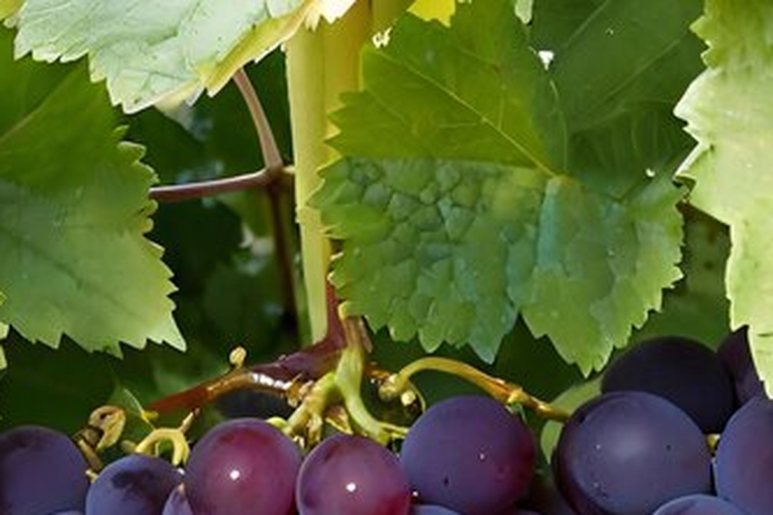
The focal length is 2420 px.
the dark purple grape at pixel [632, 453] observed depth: 346 mm.
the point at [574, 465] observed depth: 355 mm.
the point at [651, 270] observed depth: 362 mm.
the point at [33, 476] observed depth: 372 mm.
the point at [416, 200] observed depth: 367 mm.
